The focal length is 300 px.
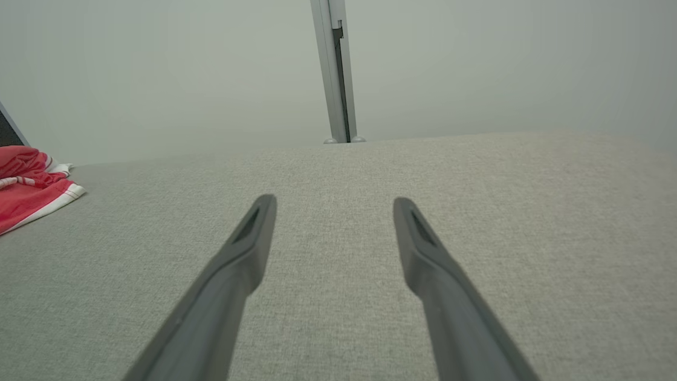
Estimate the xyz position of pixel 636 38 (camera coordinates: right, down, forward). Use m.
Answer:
(0.564, -0.287, 0.520)

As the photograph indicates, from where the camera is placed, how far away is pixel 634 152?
32.6 cm

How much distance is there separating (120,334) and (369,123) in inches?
23.78

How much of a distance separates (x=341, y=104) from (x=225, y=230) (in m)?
0.492

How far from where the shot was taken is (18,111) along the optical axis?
81.7 cm

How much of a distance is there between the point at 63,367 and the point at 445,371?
0.846 feet

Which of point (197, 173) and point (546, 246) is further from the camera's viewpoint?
point (197, 173)

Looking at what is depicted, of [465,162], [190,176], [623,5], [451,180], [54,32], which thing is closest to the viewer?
[451,180]

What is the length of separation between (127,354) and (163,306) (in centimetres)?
3.7

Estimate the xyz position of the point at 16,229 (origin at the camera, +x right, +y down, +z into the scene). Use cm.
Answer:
(-39.3, 4.8, 34.0)

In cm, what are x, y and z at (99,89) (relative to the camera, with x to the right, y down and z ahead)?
(-62.3, -26.3, 74.5)

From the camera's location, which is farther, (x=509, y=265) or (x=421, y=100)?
(x=421, y=100)

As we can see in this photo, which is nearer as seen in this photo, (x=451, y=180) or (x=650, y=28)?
(x=451, y=180)

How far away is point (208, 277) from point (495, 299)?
0.616 feet

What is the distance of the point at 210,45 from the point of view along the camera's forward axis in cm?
64.9

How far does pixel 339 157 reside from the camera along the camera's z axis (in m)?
0.394

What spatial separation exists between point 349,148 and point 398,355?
299mm

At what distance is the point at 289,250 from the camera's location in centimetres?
24.8

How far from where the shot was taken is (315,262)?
23.5 centimetres

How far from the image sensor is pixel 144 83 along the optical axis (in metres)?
0.720

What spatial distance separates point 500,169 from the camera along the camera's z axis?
12.52 inches

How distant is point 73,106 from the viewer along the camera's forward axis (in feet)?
2.569

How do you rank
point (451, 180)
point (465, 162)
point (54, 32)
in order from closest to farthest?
point (451, 180) < point (465, 162) < point (54, 32)
